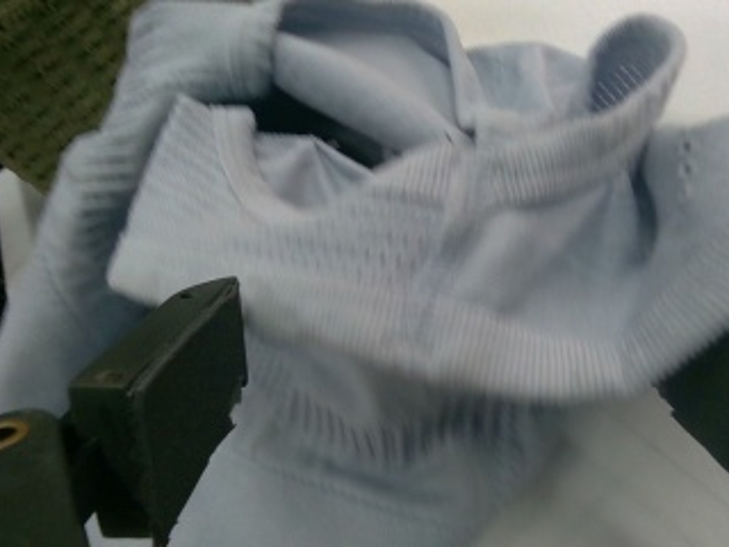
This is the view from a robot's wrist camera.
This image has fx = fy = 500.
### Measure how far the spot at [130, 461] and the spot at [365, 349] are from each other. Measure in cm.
As the crow flies, the spot at [130, 461] to the spot at [365, 349] is 4.4 cm.

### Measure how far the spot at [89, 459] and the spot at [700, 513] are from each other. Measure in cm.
As the crow flies, the spot at [89, 459] to the spot at [700, 513] is 14.2 cm.

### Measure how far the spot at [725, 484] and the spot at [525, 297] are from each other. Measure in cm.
As the crow flies, the spot at [725, 484] to the spot at [525, 297] is 8.4 cm.

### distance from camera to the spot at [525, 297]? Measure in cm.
The picture puts the spot at [525, 297] at a depth of 10.2 cm.

